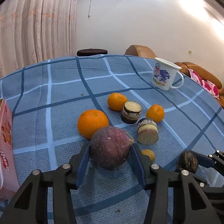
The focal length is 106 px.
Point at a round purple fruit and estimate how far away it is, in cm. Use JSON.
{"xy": [110, 148], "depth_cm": 10.5}
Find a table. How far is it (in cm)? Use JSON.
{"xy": [67, 77], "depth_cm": 30.1}
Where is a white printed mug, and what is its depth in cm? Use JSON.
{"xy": [164, 76], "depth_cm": 29.0}
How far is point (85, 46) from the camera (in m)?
2.028
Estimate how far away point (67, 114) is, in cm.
19.5
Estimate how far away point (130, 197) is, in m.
0.101
